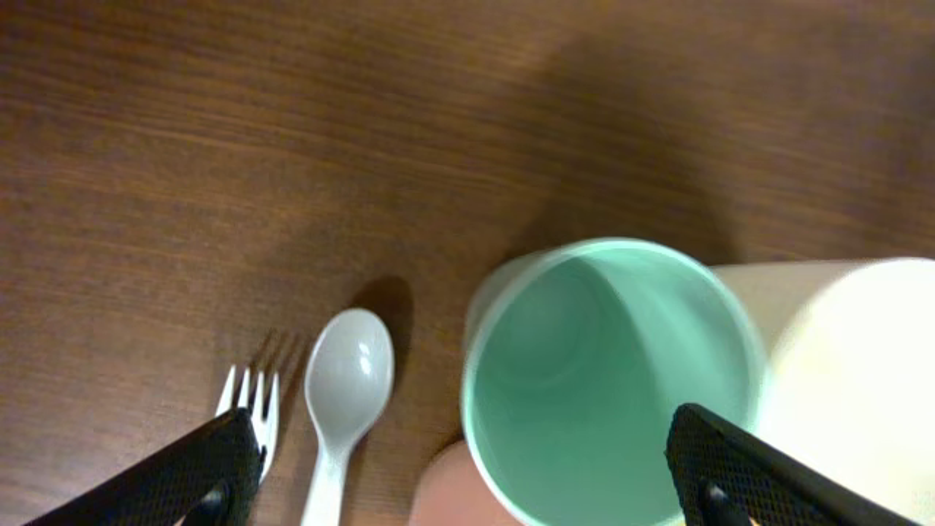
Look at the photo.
tool tip to the pale green cup (centimetres): 10.6
